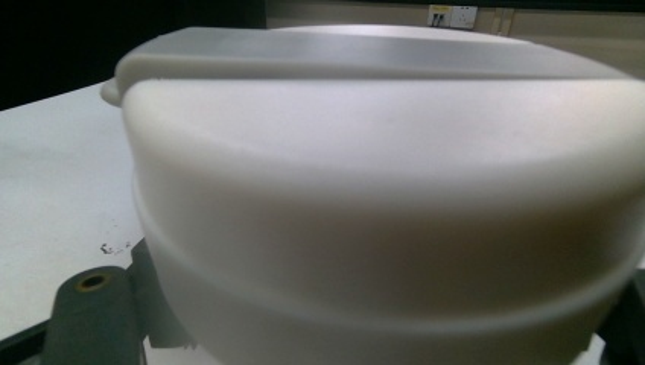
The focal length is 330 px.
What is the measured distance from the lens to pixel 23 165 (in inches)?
12.05

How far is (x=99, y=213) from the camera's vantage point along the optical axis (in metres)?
0.246

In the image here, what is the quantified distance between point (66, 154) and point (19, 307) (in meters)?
0.193

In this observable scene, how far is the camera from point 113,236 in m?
0.225

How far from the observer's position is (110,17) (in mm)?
894

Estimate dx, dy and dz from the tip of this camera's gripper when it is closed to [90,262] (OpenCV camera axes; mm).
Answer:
(-154, 44, 94)

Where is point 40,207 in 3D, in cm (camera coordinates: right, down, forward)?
(-21.7, 2.0, 25.3)

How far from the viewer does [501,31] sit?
1.242 metres

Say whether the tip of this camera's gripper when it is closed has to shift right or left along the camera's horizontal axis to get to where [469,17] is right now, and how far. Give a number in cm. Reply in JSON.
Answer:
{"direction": "right", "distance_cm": 54.8}

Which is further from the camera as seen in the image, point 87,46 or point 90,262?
point 87,46

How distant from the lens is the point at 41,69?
0.781 m

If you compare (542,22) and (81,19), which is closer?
(81,19)

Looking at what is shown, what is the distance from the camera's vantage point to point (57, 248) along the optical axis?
0.709 feet

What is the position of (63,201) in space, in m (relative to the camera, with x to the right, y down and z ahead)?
(-0.205, 0.015, 0.260)

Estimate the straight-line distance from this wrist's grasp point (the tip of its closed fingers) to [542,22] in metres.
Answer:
1.439

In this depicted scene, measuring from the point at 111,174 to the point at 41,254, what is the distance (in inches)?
3.75

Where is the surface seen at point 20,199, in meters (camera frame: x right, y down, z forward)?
(-0.240, 0.014, 0.262)

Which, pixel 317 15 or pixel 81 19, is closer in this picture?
pixel 81 19

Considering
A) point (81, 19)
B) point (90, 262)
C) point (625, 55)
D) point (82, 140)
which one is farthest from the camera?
point (625, 55)

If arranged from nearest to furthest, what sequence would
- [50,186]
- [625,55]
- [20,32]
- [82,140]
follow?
[50,186]
[82,140]
[20,32]
[625,55]

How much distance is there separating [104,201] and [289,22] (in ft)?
4.435

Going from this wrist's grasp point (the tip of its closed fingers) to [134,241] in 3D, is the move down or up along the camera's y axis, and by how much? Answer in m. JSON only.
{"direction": "down", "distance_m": 0.033}

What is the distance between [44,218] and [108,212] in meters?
0.045

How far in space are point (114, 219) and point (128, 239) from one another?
2.9cm

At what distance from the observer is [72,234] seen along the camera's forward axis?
0.743ft

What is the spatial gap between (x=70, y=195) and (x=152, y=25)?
93.2 centimetres

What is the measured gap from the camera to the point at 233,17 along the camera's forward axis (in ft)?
4.018
